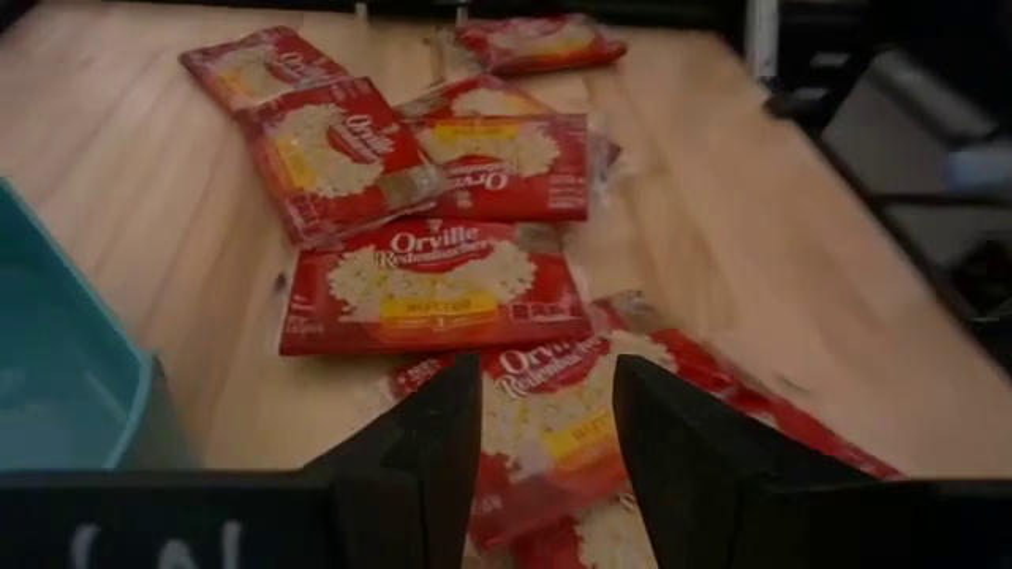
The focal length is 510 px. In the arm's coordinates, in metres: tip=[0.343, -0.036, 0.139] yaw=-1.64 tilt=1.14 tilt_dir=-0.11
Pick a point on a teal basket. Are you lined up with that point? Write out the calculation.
Teal basket: pixel (89, 419)
Going straight down, the gripper lands: below the picture
Gap right in the picture ≈ -0.193 m
Gap up in the picture ≈ 0.058 m
Picture right, in the arm's axes = (cos(yaw), sin(yaw)) = (cos(-1.64), sin(-1.64)) = (-0.069, -0.998)
Picture up, in the arm's axes = (-sin(yaw), cos(yaw)) = (0.998, -0.069)
Move = gap right * picture right + gap up * picture up = -0.193 * (-0.069, -0.998) + 0.058 * (0.998, -0.069) = (0.071, 0.189) m
Goal = tip + move = (0.343, -0.036) + (0.071, 0.189) = (0.414, 0.153) m
Length of the move = sqrt(0.071^2 + 0.189^2) = 0.202 m
Lined up (within 0.02 m)? 0.202 >= 0.02, so no
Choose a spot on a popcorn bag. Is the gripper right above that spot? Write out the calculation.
Popcorn bag: pixel (430, 285)
Going straight down, the gripper lands: below the picture
Gap right in the picture ≈ -0.047 m
Gap up in the picture ≈ 0.140 m
Picture right, in the arm's axes = (cos(yaw), sin(yaw)) = (cos(-1.64), sin(-1.64)) = (-0.069, -0.998)
Picture up, in the arm's axes = (-sin(yaw), cos(yaw)) = (0.998, -0.069)
Move = gap right * picture right + gap up * picture up = -0.047 * (-0.069, -0.998) + 0.140 * (0.998, -0.069) = (0.143, 0.037) m
Goal = tip + move = (0.343, -0.036) + (0.143, 0.037) = (0.486, 0.001) m
Length of the move = sqrt(0.143^2 + 0.037^2) = 0.148 m
Lined up (within 0.02 m)? 0.148 >= 0.02, so no
